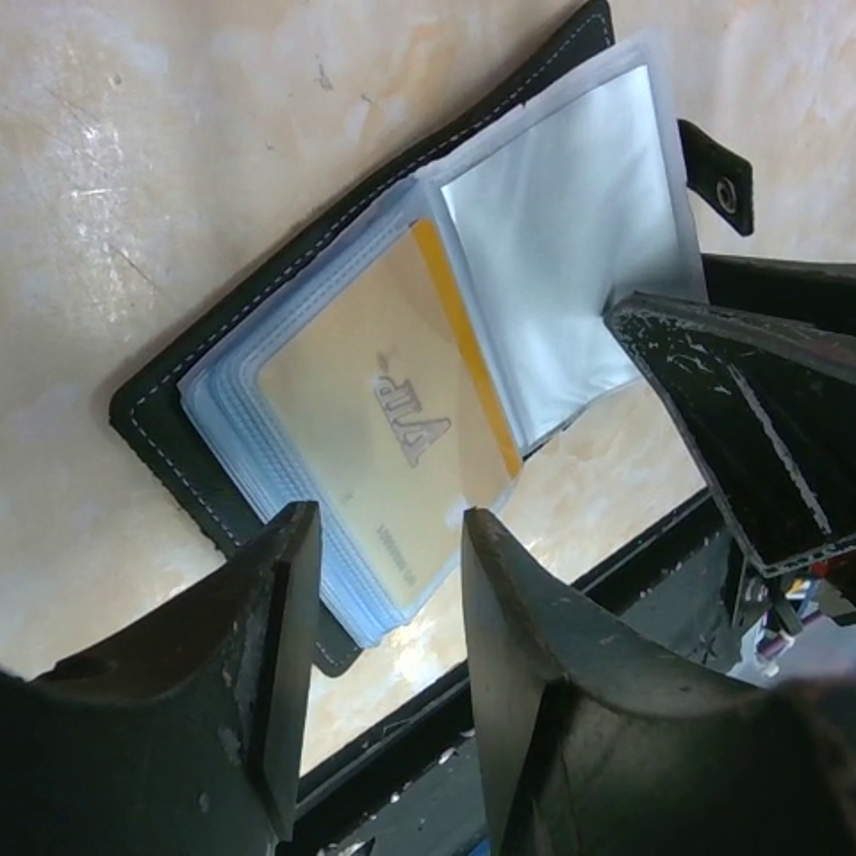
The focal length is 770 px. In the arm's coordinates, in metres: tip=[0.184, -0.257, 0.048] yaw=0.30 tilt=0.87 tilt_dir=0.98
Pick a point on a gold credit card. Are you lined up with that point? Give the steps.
Gold credit card: at (375, 384)
Going straight down, the gripper lands at: (306, 486)
Offset right in the image ≈ 0.019 m
Offset up in the image ≈ 0.019 m
Image right, in the arm's axes = (cos(yaw), sin(yaw)) = (cos(0.30), sin(0.30)) = (0.955, 0.296)
Image up, in the arm's axes = (-sin(yaw), cos(yaw)) = (-0.296, 0.955)
Move = offset right × image right + offset up × image up = 0.019 × (0.955, 0.296) + 0.019 × (-0.296, 0.955) = (0.013, 0.024) m
Goal = tip + move = (0.184, -0.257) + (0.013, 0.024) = (0.197, -0.233) m
Distance to move = √(0.013² + 0.024²) = 0.027 m
Lined up (within 0.02 m)? 0.027 ≥ 0.02, so no
